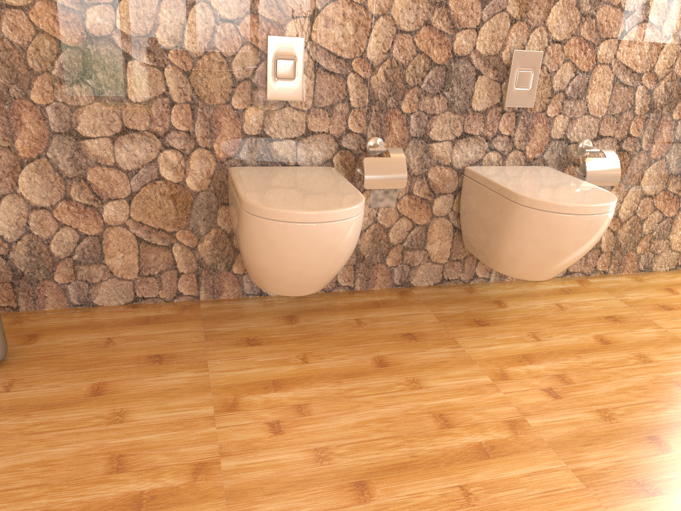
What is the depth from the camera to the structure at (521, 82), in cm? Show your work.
Edges: (528, 50), (518, 107)
Real size across the view ~ 21.1 cm
Size in the image = sqrt((528 - 518)**2 + (107 - 50)**2) = 58 px
Focal length ~ 590 px
Depth = focal length * real size / size in the image = 590 * 21.1 / 58 = 214.6 cm
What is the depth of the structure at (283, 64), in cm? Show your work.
Edges: (286, 36), (284, 100)
Real size across the view ~ 20.7 cm
Size in the image = sqrt((286 - 284)**2 + (100 - 36)**2) = 64 px
Depth = focal length * real size / size in the image = 590 * 20.7 / 64 = 190.8 cm
